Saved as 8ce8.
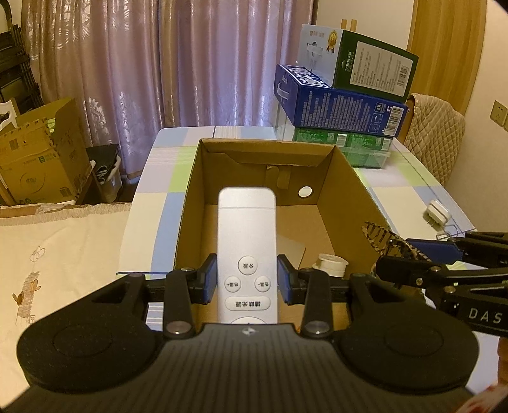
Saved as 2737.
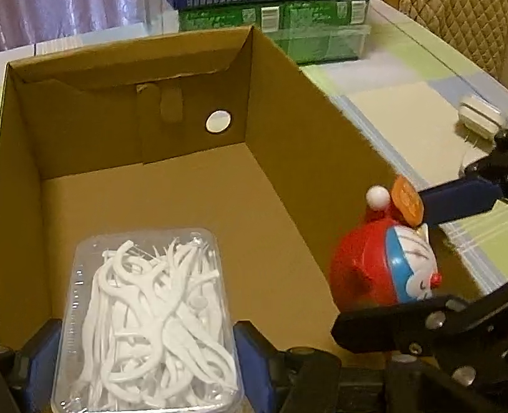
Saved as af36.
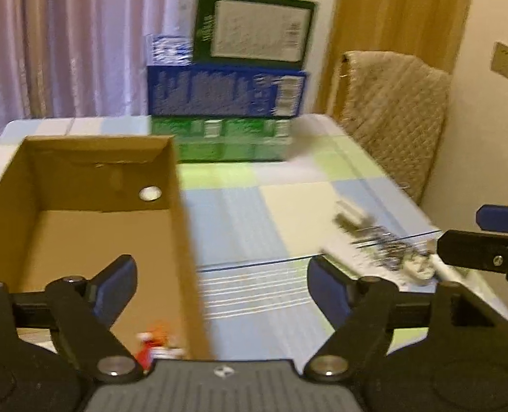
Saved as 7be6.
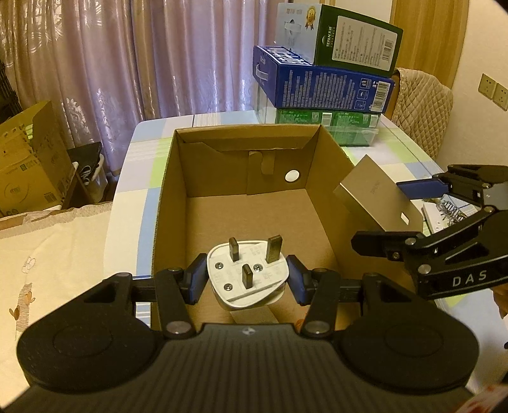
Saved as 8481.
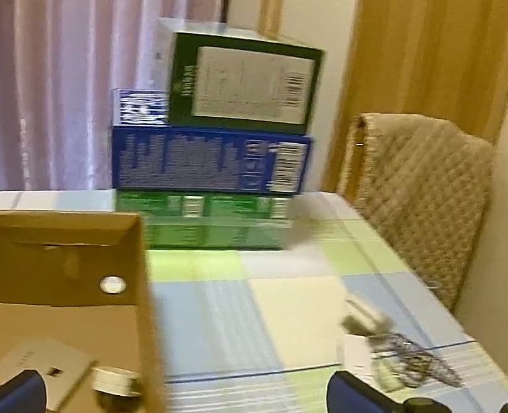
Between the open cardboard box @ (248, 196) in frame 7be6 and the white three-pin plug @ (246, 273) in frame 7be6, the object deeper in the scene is the open cardboard box.
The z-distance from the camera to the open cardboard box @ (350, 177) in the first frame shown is 12.1 inches.
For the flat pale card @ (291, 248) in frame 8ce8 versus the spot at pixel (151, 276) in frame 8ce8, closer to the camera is the spot at pixel (151, 276) in frame 8ce8.
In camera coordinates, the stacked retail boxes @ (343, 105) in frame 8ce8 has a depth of 16.9 inches.
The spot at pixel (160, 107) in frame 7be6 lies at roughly 51.4 inches from the camera.
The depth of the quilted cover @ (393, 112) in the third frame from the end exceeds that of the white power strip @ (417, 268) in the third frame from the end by 17.0 inches.
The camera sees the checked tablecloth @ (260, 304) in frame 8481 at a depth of 23.5 inches.
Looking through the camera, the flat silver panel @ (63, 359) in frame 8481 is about 16.8 inches away.
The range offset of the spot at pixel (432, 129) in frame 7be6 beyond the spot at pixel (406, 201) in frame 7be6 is 21.5 inches.
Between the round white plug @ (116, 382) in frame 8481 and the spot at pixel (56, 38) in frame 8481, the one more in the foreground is the round white plug @ (116, 382) in frame 8481.
